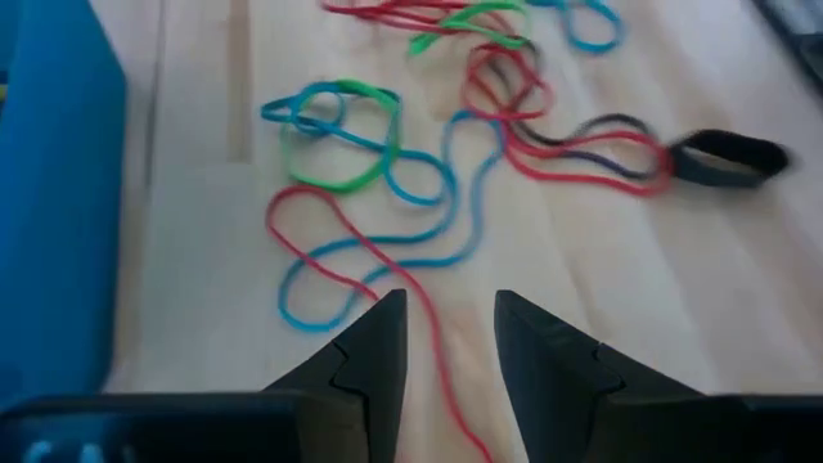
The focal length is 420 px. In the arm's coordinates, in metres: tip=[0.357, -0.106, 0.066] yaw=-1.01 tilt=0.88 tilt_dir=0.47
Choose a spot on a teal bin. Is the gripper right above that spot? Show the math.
Teal bin: pixel (64, 111)
Where the gripper would land: (426, 360)
Error right in the picture ≈ -0.129 m
Error up in the picture ≈ 0.068 m
Picture right, in the arm's axes = (cos(yaw), sin(yaw)) = (cos(-1.01), sin(-1.01)) = (0.532, -0.847)
Picture up, in the arm's axes = (-sin(yaw), cos(yaw)) = (0.847, 0.532)
Move = error right × picture right + error up × picture up = -0.129 × (0.532, -0.847) + 0.068 × (0.847, 0.532) = (-0.011, 0.145) m
Goal = tip + move = (0.357, -0.106) + (-0.011, 0.145) = (0.346, 0.039) m
Distance to move = √((-0.011)² + 0.145²) = 0.145 m
Lined up (within 0.02 m)? 0.145 ≥ 0.02, so no
